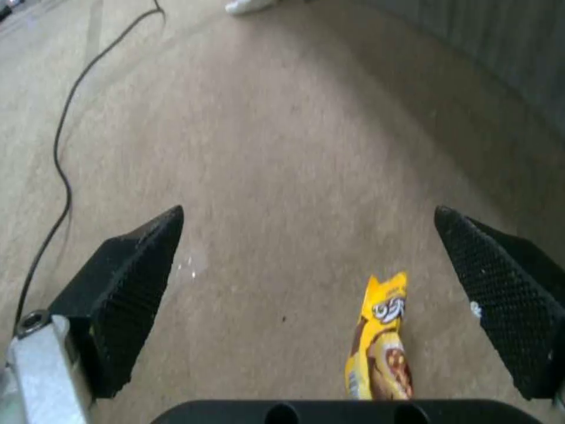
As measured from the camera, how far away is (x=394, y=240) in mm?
341

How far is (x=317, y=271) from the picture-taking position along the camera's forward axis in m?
0.348

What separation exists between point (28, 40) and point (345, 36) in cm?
134.8

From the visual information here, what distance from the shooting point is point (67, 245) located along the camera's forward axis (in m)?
0.520

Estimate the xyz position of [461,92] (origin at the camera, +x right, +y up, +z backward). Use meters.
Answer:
(0.268, 0.136, -0.432)

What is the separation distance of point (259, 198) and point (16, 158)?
73.1cm

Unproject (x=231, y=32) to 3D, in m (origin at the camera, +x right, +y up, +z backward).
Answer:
(-0.140, 0.354, -0.752)

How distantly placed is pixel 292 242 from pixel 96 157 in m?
0.518

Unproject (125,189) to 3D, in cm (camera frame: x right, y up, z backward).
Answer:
(-30.7, 3.2, -55.2)

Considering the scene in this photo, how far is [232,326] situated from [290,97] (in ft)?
1.112

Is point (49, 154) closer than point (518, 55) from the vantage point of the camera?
No

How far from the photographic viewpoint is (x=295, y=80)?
1.851ft

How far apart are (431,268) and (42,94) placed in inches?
44.66

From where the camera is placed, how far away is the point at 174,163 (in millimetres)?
545

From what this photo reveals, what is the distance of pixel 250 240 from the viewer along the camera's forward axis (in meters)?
0.397

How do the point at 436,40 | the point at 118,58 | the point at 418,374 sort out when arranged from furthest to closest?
the point at 118,58, the point at 436,40, the point at 418,374

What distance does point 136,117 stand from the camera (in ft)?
2.214

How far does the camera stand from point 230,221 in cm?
42.6

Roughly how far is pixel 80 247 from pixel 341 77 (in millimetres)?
524

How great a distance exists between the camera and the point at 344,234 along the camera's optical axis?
36.4 centimetres

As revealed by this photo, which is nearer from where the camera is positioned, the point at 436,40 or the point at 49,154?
the point at 436,40

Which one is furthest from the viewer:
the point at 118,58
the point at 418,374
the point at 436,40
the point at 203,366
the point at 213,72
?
the point at 118,58

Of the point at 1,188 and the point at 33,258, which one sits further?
the point at 1,188
